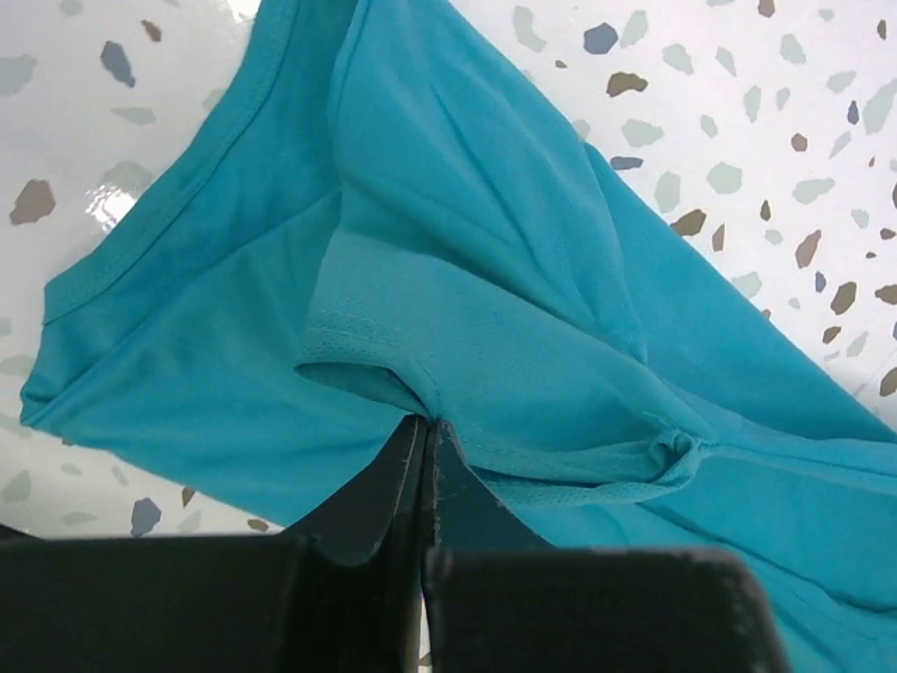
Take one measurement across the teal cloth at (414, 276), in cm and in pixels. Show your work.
Physical size ≈ 36.8 cm
Opposite edges: (142, 199), (854, 401)
Size in pixels = √((854 - 142)² + (401 - 199)²) = 740 px
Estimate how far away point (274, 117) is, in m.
0.217
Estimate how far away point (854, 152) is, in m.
0.275
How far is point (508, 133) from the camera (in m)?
0.217
